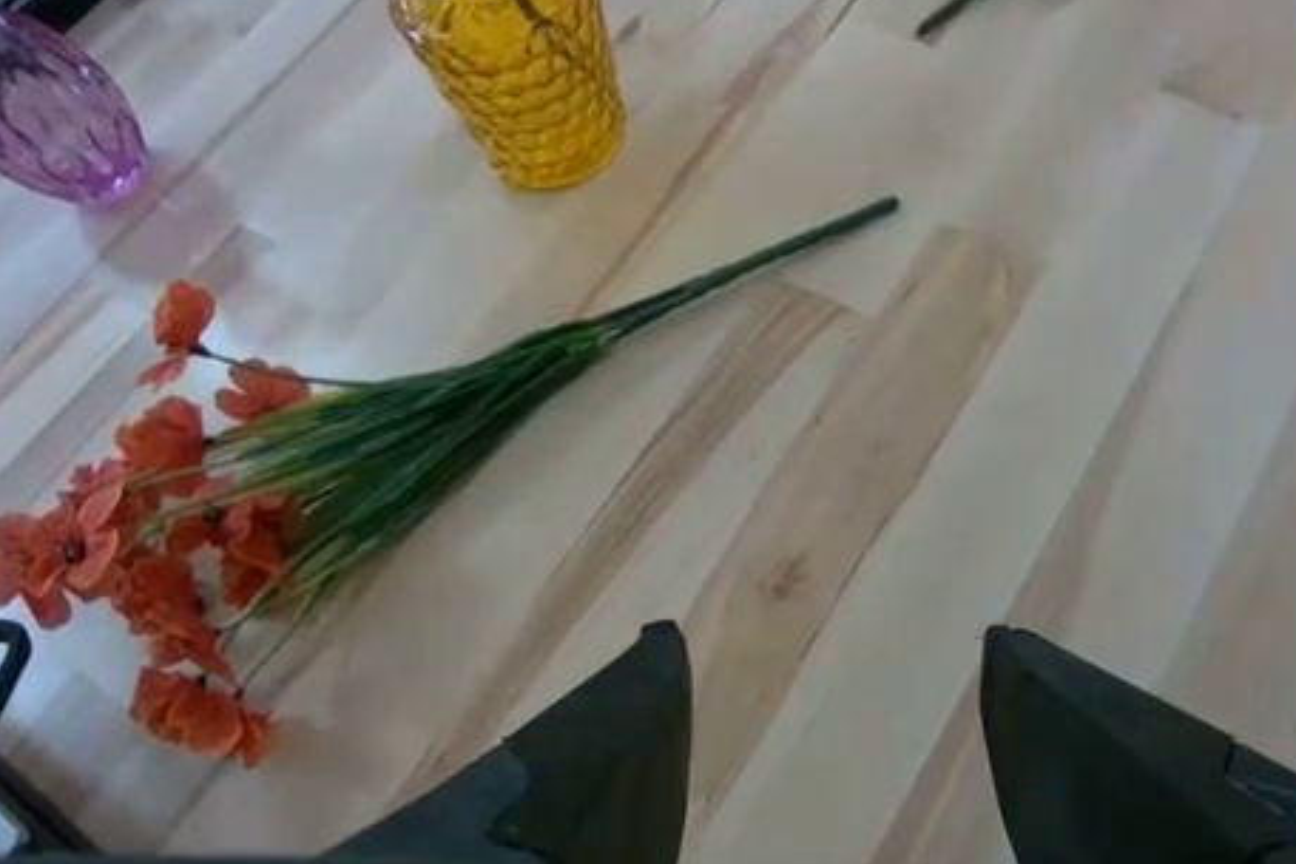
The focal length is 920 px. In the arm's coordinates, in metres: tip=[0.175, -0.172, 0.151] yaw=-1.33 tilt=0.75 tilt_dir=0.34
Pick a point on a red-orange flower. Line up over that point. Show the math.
Red-orange flower: at (271, 385)
Spot straight below the gripper: (845, 796)
Gap right in the picture ≈ -0.201 m
Gap up in the picture ≈ 0.144 m
Picture right, in the arm's axes = (cos(yaw), sin(yaw)) = (cos(-1.33), sin(-1.33)) = (0.238, -0.971)
Picture up, in the arm's axes = (-sin(yaw), cos(yaw)) = (0.971, 0.238)
Move = gap right × picture right + gap up × picture up = -0.201 × (0.238, -0.971) + 0.144 × (0.971, 0.238) = (0.092, 0.229) m
Target = tip + move = (0.175, -0.172) + (0.092, 0.229) = (0.267, 0.057) m
Length of the move = √(0.092² + 0.229²) = 0.247 m
Already lined up (within 0.02 m)? 0.247 ≥ 0.02, so no
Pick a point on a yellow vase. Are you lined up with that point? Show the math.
Yellow vase: at (510, 38)
Spot straight below the gripper: (845, 796)
Gap right in the picture ≈ -0.106 m
Gap up in the picture ≈ 0.247 m
Picture right, in the arm's axes = (cos(yaw), sin(yaw)) = (cos(-1.33), sin(-1.33)) = (0.238, -0.971)
Picture up, in the arm's axes = (-sin(yaw), cos(yaw)) = (0.971, 0.238)
Move = gap right × picture right + gap up × picture up = -0.106 × (0.238, -0.971) + 0.247 × (0.971, 0.238) = (0.215, 0.162) m
Target = tip + move = (0.175, -0.172) + (0.215, 0.162) = (0.390, -0.010) m
Length of the move = √(0.215² + 0.162²) = 0.269 m
Lined up (within 0.02 m)? 0.269 ≥ 0.02, so no
